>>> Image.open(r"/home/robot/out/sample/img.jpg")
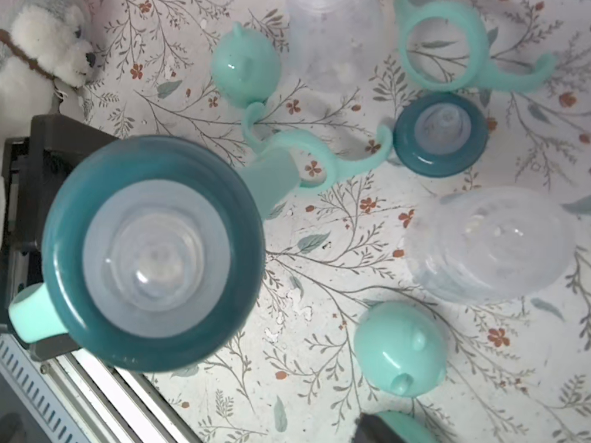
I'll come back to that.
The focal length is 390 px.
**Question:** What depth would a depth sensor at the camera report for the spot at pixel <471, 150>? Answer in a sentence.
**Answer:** Judging by eye, the spot at pixel <471, 150> is 0.361m from the camera.

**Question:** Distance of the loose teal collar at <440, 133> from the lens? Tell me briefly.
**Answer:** The depth of the loose teal collar at <440, 133> is 0.352m.

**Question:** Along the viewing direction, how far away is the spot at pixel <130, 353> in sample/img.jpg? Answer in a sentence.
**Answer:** From where the picture was taken, the spot at pixel <130, 353> in sample/img.jpg is about 0.093m away.

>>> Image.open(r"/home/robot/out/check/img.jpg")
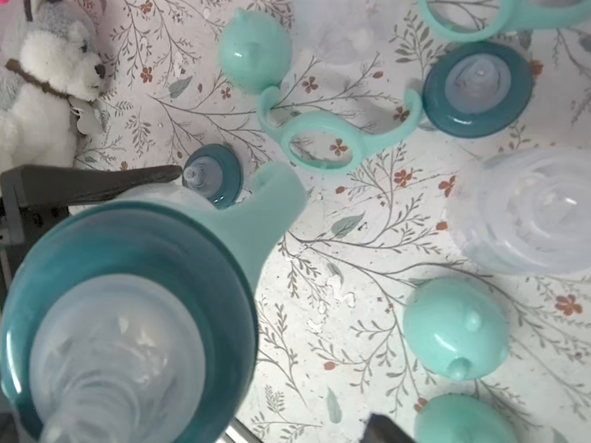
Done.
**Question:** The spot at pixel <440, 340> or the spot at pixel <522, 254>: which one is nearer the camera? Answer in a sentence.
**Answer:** Of the spot at pixel <440, 340> and the spot at pixel <522, 254>, nearest the camera position is the spot at pixel <522, 254>.

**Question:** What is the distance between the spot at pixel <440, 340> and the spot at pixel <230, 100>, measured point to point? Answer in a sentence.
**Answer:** The spot at pixel <440, 340> and the spot at pixel <230, 100> sit about 0.273m from each other.

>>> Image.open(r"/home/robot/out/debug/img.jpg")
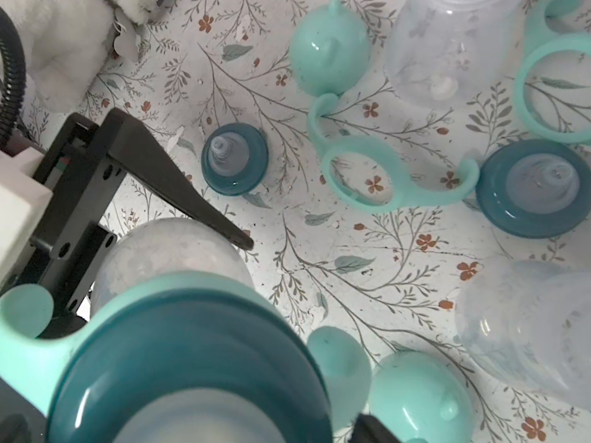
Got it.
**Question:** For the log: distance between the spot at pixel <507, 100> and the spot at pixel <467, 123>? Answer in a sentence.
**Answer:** The estimated distance from the spot at pixel <467, 123> to the spot at pixel <507, 100> is 0.031m.

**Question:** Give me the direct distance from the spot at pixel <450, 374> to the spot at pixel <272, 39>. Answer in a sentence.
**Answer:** The spot at pixel <272, 39> lies at a distance from the spot at pixel <450, 374> of about 0.311m.

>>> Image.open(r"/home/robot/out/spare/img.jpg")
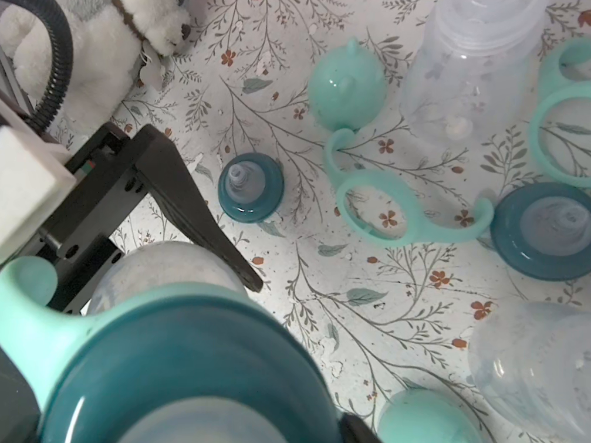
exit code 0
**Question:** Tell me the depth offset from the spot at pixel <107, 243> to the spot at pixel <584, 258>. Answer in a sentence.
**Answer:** From the viewpoint, the spot at pixel <584, 258> is farther than the spot at pixel <107, 243> by approximately 0.148m.

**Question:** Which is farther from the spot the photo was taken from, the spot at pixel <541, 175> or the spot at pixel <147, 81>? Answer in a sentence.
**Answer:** In this photo, of the spot at pixel <541, 175> and the spot at pixel <147, 81>, the more distant one is the spot at pixel <147, 81>.

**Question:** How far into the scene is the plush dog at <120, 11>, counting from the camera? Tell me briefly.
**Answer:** The plush dog at <120, 11> is at a depth of 0.389m.

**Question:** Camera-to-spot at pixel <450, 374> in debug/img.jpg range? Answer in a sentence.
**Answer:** Relative to the camera, the spot at pixel <450, 374> in debug/img.jpg sits at a depth of 0.318m.

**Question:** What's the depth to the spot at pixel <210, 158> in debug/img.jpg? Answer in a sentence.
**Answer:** Relative to the camera, the spot at pixel <210, 158> in debug/img.jpg sits at a depth of 0.362m.

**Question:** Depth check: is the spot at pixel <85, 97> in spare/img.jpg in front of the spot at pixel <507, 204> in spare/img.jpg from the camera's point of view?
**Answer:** No.

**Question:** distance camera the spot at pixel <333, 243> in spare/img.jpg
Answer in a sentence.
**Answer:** The spot at pixel <333, 243> in spare/img.jpg is at a depth of 0.379m.

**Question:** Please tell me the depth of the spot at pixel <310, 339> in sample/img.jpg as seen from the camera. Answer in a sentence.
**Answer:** The distance from the camera to the spot at pixel <310, 339> in sample/img.jpg is 0.382m.

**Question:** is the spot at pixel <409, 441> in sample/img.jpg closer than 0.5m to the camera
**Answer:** Yes.

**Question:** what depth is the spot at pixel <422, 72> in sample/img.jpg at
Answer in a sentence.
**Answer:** The spot at pixel <422, 72> in sample/img.jpg is at a depth of 0.394m.

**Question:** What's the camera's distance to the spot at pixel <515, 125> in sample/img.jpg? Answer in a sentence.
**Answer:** The depth of the spot at pixel <515, 125> in sample/img.jpg is 0.380m.

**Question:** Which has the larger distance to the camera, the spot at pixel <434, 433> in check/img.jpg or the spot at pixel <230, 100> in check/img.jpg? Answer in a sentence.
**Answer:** Of the pair the spot at pixel <434, 433> in check/img.jpg and the spot at pixel <230, 100> in check/img.jpg, the one farther out is the spot at pixel <230, 100> in check/img.jpg.

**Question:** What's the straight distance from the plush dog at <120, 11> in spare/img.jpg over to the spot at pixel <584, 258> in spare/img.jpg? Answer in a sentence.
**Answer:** The Euclidean distance from the plush dog at <120, 11> in spare/img.jpg to the spot at pixel <584, 258> in spare/img.jpg measures 0.445m.

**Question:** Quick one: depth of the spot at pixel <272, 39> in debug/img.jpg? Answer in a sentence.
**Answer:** The distance from the camera to the spot at pixel <272, 39> in debug/img.jpg comes out to 0.400m.

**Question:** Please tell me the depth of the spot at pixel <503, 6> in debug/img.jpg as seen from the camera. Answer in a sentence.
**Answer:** The z-distance from the camera to the spot at pixel <503, 6> in debug/img.jpg is 0.255m.

